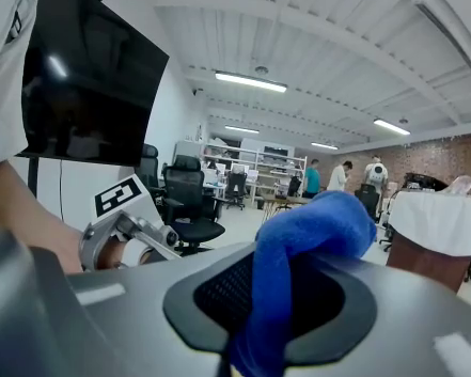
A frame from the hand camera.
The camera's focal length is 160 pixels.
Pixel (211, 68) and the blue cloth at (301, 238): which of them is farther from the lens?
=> pixel (211, 68)
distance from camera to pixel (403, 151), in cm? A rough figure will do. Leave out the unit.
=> 282
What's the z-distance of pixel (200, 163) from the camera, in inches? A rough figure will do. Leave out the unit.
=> 79
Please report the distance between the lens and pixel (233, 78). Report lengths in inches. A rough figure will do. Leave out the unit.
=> 85
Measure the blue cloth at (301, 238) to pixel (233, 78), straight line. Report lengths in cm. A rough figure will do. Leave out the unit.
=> 271
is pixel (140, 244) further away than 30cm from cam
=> no
